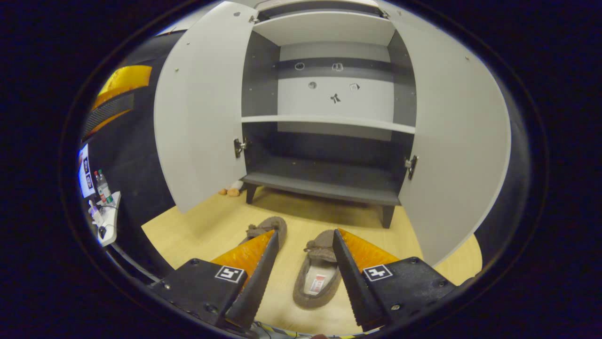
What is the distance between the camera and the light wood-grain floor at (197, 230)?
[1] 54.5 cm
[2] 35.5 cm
2
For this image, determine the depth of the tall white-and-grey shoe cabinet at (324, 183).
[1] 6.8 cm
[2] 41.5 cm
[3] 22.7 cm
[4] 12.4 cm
2
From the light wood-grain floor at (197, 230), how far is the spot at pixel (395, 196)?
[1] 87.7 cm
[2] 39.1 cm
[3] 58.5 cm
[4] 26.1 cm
3
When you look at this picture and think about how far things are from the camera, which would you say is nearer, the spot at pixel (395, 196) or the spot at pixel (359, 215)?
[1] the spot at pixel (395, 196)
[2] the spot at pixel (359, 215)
1
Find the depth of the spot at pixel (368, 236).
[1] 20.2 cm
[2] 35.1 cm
2
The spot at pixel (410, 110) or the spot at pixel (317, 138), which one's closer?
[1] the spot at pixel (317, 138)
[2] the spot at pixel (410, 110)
2
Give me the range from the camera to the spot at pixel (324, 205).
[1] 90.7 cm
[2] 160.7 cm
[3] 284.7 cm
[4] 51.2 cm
4
